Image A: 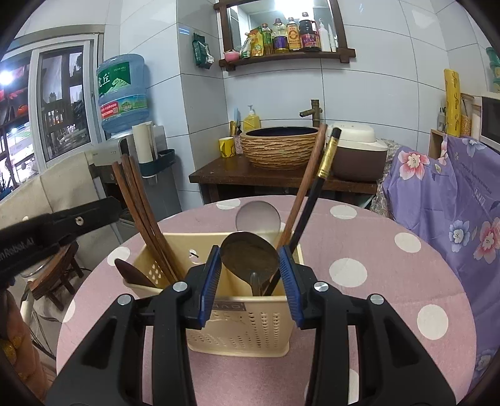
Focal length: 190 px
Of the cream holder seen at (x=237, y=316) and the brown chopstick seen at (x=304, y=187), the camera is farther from the brown chopstick.
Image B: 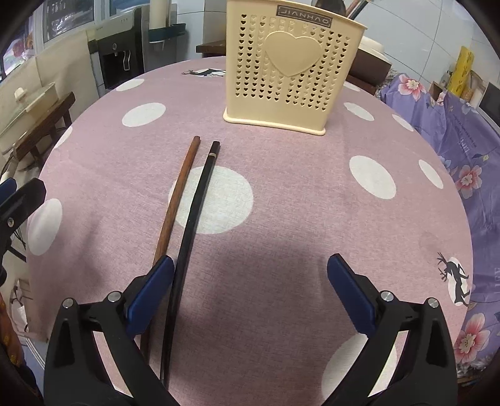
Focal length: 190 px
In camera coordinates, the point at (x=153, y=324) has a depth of 9.2 centimeters.
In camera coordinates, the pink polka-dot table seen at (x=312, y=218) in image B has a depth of 15.2 centimeters.
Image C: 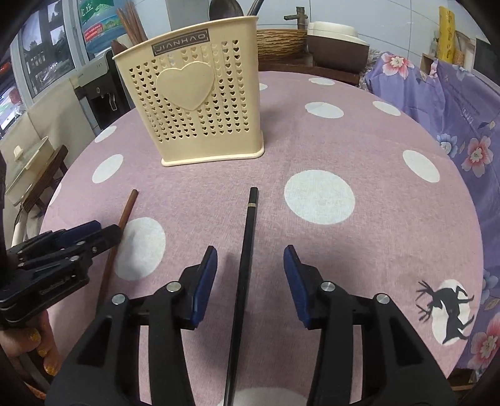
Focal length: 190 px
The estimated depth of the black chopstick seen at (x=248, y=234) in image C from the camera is 15.5 centimeters.
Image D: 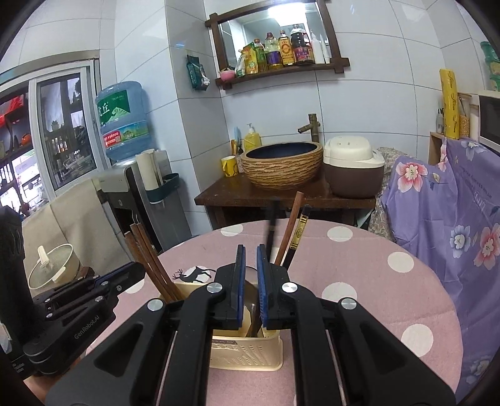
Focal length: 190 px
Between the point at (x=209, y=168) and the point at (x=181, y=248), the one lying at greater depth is the point at (x=209, y=168).
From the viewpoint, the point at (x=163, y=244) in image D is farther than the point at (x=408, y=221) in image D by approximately 42.7 centimeters.
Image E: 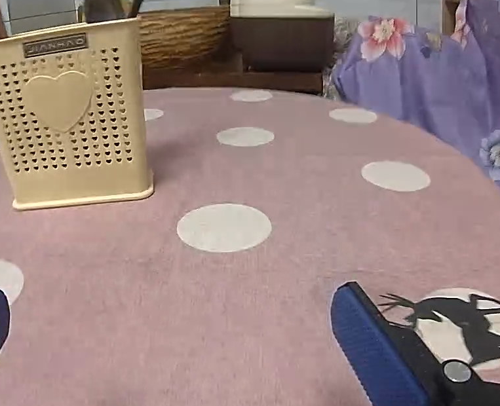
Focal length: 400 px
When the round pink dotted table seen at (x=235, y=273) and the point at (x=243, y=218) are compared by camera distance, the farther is the point at (x=243, y=218).
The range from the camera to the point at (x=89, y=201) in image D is 78.0 centimeters.
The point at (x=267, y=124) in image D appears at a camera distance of 106.3 centimeters.
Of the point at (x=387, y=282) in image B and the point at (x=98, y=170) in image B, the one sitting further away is the point at (x=98, y=170) in image B.
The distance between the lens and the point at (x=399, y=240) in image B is 14.5 centimeters.
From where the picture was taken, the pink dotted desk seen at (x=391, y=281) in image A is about 24.1 centimeters away.
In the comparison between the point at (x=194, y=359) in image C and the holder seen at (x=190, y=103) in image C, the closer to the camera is the point at (x=194, y=359) in image C.
